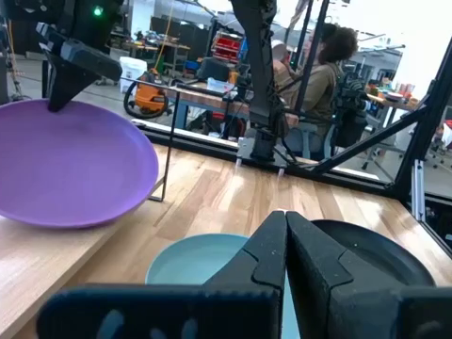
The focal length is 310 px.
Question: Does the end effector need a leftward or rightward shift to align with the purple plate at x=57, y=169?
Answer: Left, I think.

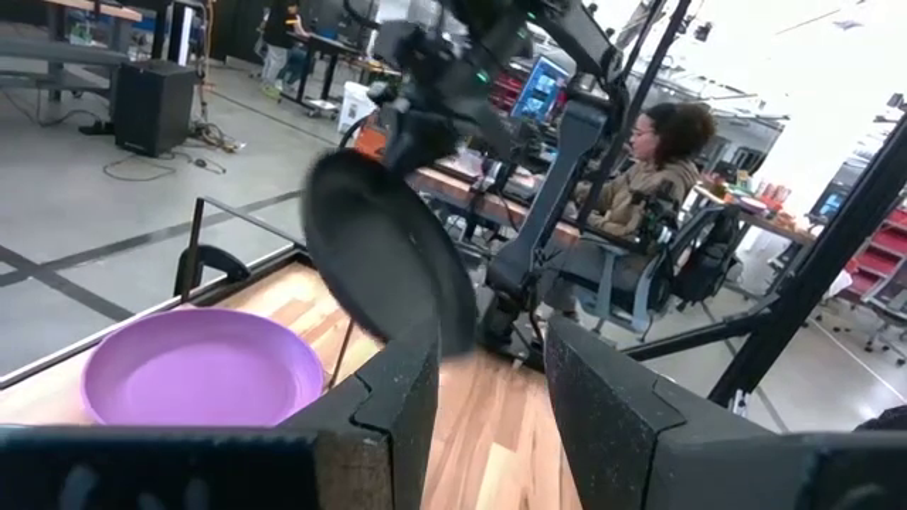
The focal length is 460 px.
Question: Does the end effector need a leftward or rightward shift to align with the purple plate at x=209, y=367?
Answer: Left, I think.

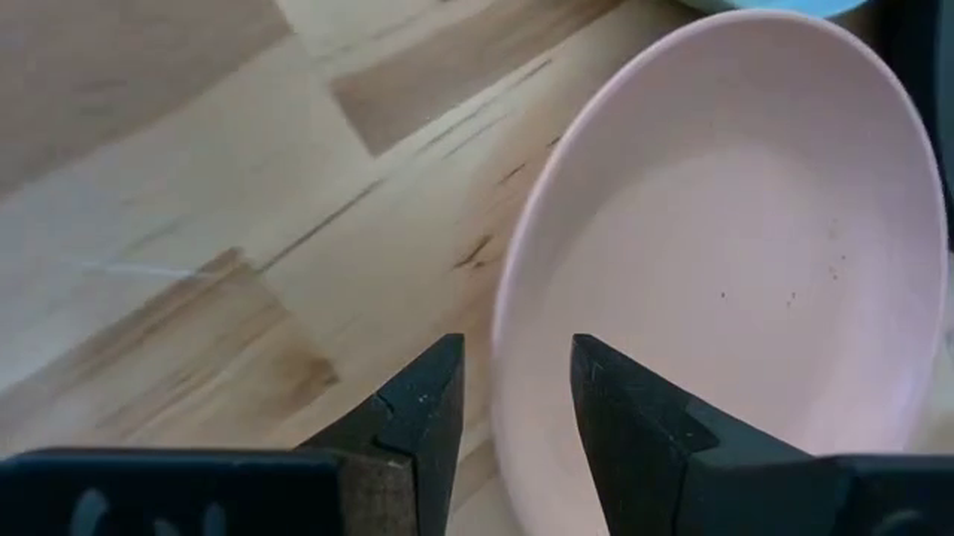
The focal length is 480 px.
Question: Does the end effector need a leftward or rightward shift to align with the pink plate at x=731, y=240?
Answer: Right, I think.

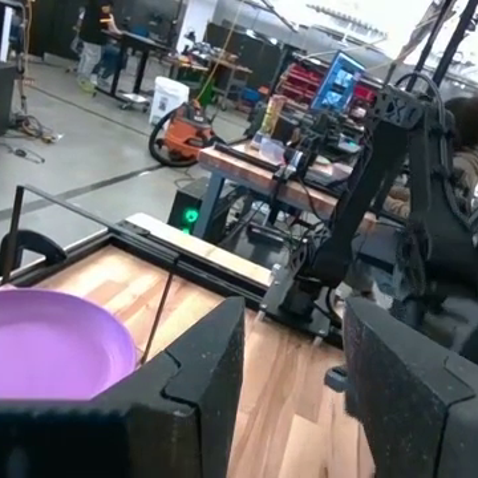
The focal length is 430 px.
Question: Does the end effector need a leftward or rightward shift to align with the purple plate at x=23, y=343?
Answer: Left, I think.

